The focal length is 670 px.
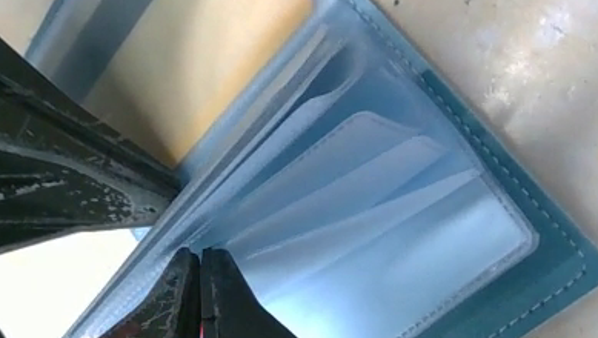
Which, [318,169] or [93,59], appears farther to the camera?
[93,59]

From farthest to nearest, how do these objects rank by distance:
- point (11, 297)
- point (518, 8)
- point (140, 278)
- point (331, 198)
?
point (11, 297) > point (140, 278) > point (331, 198) > point (518, 8)

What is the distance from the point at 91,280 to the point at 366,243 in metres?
0.104

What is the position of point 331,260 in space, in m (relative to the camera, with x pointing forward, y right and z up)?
(0.174, 0.008, -0.024)

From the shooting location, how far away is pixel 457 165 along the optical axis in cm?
15.9

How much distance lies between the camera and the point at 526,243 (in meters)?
0.155

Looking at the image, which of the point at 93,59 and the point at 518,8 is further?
the point at 93,59

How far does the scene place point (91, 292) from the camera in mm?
223

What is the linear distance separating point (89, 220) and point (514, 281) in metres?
0.110

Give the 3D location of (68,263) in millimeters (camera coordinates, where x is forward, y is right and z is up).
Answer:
(227, -82, -33)

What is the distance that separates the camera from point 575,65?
0.481ft

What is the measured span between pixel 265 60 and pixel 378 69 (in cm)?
3.1

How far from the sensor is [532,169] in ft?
0.503

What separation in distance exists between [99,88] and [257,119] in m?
0.062

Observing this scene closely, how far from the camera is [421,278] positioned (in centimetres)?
16.5

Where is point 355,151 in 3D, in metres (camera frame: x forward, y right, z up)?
(0.166, 0.013, 0.004)

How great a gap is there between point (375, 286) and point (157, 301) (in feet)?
0.253

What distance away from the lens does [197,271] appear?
12.5cm

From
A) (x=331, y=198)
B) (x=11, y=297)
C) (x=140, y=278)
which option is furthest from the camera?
(x=11, y=297)

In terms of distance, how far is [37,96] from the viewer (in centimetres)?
15.7

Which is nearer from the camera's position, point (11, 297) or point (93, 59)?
point (93, 59)

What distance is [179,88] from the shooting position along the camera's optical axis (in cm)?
19.1

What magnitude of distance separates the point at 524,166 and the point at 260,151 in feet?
0.208
